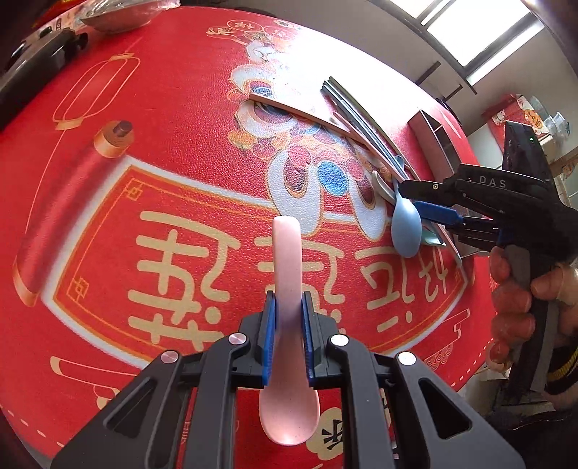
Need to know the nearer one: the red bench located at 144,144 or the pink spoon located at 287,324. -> The pink spoon.
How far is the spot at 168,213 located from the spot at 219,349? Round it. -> About 10 cm.
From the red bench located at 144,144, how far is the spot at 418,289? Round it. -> About 30 cm.
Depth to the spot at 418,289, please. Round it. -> About 20 cm.
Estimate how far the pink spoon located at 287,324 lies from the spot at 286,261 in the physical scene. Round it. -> About 3 cm.
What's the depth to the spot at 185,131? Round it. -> About 16 cm.
